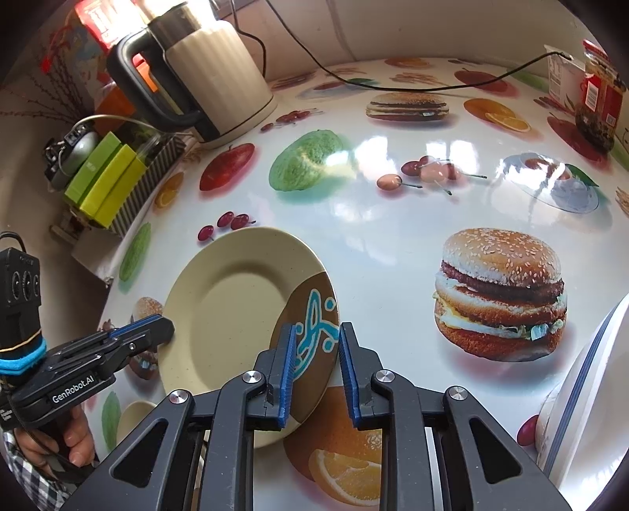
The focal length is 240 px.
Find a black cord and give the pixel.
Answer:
[412,89]

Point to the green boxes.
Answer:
[104, 185]

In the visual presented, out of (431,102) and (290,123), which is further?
(290,123)

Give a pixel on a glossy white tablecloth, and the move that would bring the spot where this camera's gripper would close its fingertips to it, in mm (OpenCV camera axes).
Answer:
[393,236], offset (50, -56, 20)

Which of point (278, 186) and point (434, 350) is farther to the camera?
point (278, 186)

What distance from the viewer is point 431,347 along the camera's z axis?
11.2 cm

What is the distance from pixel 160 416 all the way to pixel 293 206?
17.1 cm

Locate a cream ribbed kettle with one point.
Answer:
(212,75)

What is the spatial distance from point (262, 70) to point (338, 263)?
1.588 feet

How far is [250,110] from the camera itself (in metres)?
0.281

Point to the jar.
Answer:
(600, 106)

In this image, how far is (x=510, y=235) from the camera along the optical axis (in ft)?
0.386

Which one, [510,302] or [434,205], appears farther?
[434,205]

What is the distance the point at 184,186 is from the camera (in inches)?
11.48

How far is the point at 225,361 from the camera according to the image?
14.7cm

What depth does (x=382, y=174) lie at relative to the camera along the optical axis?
17.5 cm

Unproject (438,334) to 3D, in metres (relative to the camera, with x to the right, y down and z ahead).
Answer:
(0.067, 0.036, 0.114)

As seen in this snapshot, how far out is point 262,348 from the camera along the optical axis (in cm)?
14.1

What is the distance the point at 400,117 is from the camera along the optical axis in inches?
7.97

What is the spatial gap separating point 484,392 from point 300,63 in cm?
55.1

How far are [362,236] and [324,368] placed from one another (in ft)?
0.288

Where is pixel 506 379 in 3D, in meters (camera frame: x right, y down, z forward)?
(0.102, 0.060, 0.087)
